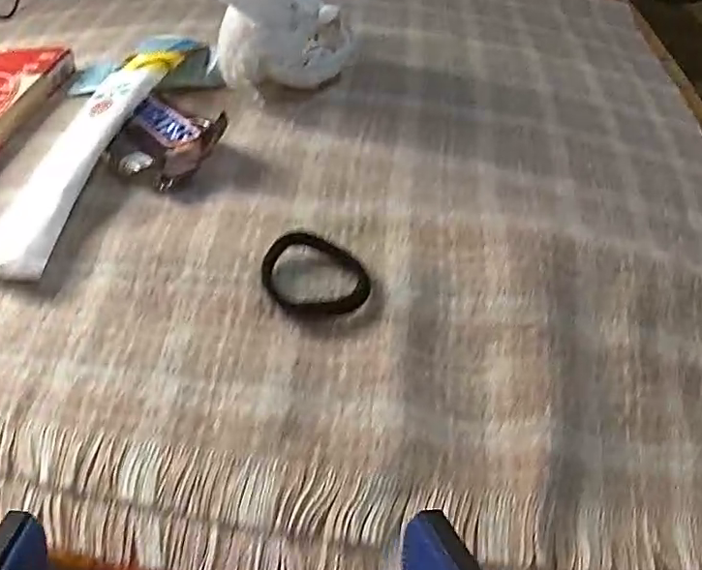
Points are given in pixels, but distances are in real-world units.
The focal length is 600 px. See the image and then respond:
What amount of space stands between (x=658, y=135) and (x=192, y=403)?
1.036 feet

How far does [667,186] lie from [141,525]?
306 millimetres

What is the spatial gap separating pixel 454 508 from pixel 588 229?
0.141 meters

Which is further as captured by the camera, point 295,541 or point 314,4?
point 314,4

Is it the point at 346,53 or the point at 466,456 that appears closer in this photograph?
the point at 466,456

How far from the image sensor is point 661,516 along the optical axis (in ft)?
0.587

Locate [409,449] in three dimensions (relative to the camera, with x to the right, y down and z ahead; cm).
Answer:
(2.0, 5.3, 18.9)

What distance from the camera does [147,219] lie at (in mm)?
252

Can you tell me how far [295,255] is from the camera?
23.8 cm

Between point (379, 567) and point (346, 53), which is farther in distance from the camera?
point (346, 53)

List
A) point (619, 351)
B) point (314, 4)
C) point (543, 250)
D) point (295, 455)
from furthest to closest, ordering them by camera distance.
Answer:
point (314, 4) > point (543, 250) > point (619, 351) > point (295, 455)

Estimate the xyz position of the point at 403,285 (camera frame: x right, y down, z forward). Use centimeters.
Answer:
(2.0, 0.0, 23.0)

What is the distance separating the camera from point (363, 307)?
0.734ft

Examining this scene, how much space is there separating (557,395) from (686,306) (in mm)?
86

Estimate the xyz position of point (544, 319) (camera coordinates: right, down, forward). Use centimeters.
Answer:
(7.5, 1.1, 22.0)

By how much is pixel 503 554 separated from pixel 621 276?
0.128 m

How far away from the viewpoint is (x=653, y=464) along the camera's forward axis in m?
0.191

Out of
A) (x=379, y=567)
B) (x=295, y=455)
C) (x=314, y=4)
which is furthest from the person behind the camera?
(x=314, y=4)

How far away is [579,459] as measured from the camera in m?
0.189

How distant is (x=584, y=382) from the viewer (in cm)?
20.7

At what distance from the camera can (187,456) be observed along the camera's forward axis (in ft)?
0.603

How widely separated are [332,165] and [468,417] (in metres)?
0.138

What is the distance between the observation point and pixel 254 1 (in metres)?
0.279
